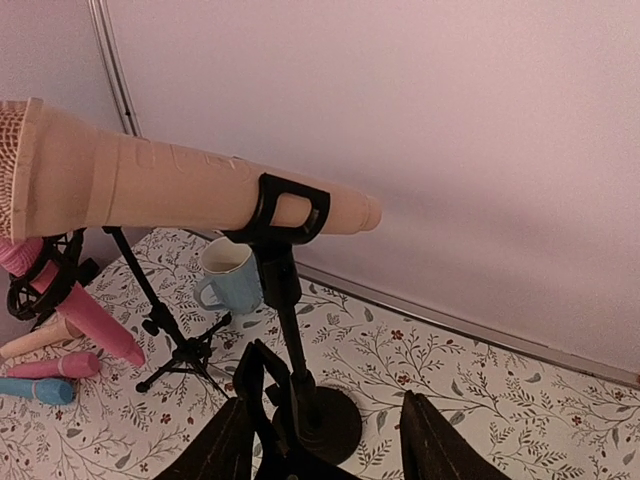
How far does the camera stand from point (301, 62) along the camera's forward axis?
0.393m

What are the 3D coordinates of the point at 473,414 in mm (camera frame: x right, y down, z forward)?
(195, 225, 367)

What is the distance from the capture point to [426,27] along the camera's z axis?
11.54 inches

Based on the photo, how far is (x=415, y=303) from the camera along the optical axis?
53.9 cm

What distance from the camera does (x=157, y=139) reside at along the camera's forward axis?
0.665 m

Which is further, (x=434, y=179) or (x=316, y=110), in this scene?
(x=316, y=110)

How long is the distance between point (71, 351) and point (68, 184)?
1.957ft

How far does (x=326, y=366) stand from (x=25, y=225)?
430 millimetres

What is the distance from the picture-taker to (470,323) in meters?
0.485

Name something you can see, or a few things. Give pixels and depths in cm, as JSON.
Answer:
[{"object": "blue mug", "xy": [232, 275], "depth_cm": 46.1}]

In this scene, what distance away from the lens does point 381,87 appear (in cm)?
36.2

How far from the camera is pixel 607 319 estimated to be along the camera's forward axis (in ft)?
1.154

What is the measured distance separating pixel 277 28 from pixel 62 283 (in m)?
0.376

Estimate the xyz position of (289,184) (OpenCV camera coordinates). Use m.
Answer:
(-0.014, -0.024, 0.153)

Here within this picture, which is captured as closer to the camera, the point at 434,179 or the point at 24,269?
the point at 24,269

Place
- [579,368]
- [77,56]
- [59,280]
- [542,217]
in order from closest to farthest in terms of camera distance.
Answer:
1. [59,280]
2. [542,217]
3. [579,368]
4. [77,56]

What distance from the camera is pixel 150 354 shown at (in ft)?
1.578

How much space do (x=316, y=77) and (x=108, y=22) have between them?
518 millimetres
